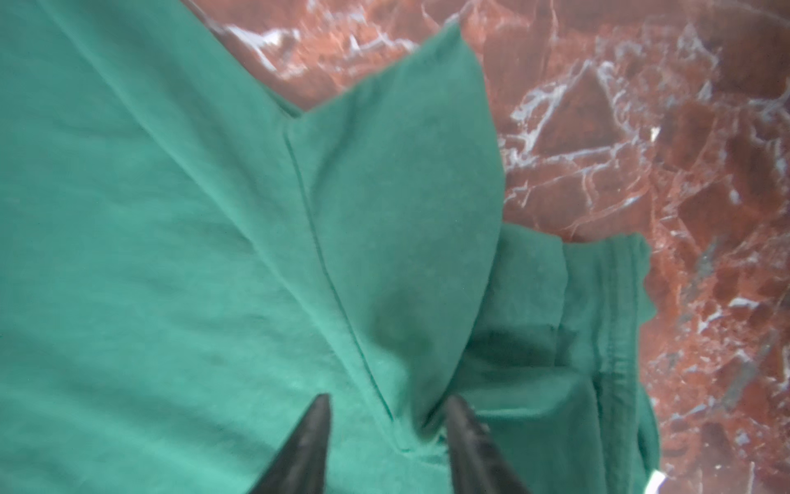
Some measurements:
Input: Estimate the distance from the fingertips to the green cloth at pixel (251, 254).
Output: Approximately 4.0 inches
